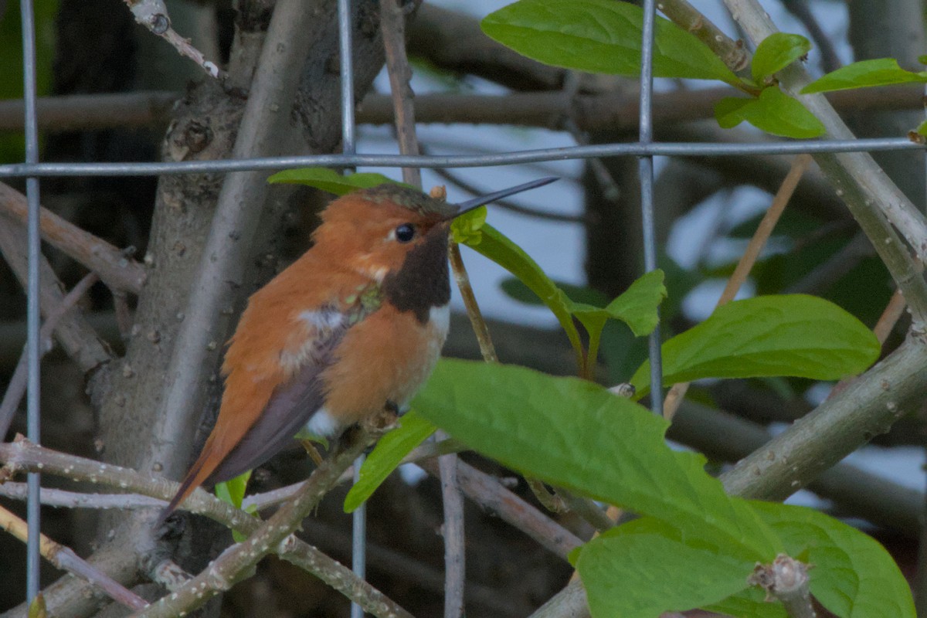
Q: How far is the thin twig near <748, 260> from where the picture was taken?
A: It's 30.9 cm away.
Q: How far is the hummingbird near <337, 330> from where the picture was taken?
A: It's 28.9 cm away.
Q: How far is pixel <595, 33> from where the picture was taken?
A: It's 25.7 cm away.
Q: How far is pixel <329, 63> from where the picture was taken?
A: It's 35.2 cm away.
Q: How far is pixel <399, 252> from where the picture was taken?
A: It's 30.2 cm away.
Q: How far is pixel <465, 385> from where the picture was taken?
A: It's 20.6 cm away.
